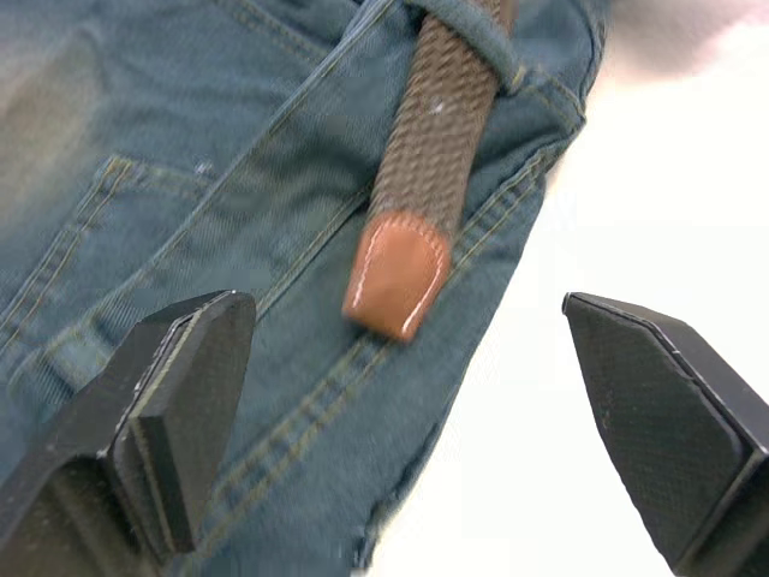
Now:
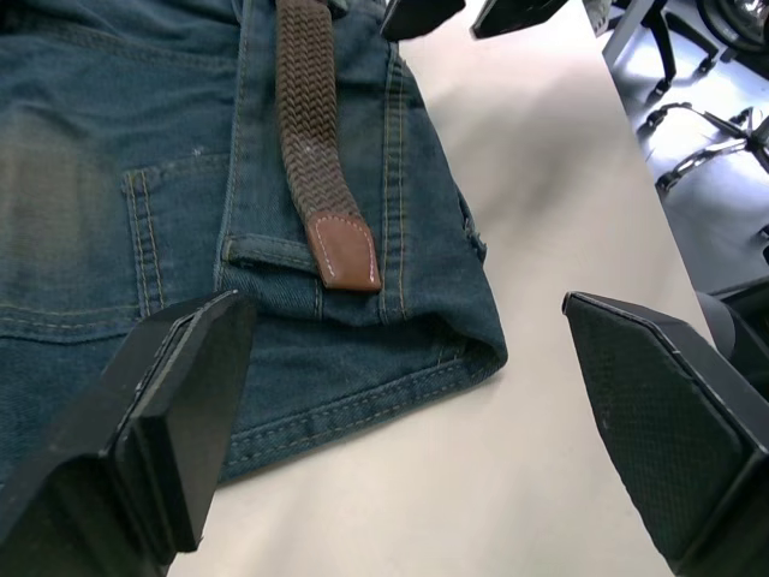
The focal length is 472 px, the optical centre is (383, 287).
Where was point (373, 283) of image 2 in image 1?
moved
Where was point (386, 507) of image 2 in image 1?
hidden
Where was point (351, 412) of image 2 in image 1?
moved
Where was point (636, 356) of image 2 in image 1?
on the gripper
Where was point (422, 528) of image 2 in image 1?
hidden
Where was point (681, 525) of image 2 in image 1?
on the gripper
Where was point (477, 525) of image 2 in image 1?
hidden
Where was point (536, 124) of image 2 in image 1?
out of view
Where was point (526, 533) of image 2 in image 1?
hidden
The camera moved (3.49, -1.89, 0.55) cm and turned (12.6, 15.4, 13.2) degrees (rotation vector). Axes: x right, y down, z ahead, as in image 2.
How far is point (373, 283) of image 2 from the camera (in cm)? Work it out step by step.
Match in image 1: it moved, so can't triangulate
Estimated depth ~ 15.2 cm
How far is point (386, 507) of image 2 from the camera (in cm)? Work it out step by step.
Match in image 1: hidden, so can't triangulate
Estimated depth ~ 13.5 cm
